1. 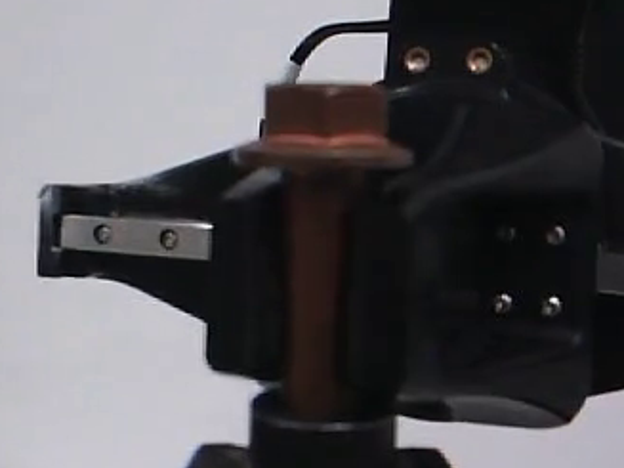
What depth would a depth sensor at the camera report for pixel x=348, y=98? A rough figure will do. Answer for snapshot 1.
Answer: 10 cm from the camera.
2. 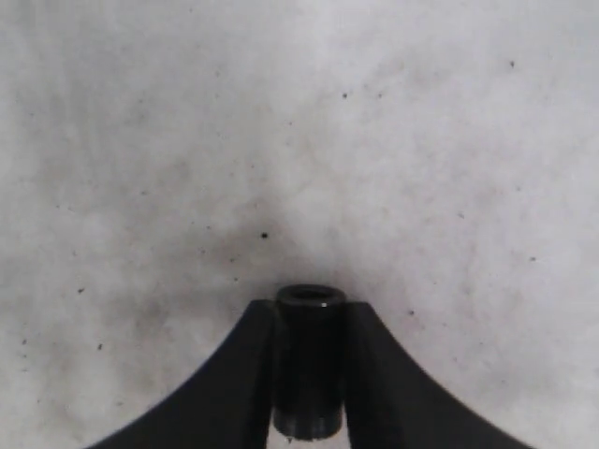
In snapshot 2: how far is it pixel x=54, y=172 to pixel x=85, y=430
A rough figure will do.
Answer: roughly 7 cm
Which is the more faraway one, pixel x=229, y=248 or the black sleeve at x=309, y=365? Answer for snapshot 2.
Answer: Pixel x=229, y=248.
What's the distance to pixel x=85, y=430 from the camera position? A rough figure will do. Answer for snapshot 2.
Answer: Its depth is about 13 cm.
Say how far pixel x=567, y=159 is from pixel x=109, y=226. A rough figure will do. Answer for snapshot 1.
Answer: Close to 9 cm.
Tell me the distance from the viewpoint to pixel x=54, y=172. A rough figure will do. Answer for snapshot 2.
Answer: Approximately 13 cm.
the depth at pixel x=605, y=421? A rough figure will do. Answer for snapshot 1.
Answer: Looks like 68 cm.
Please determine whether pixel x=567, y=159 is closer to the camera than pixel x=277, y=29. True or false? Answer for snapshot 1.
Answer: true
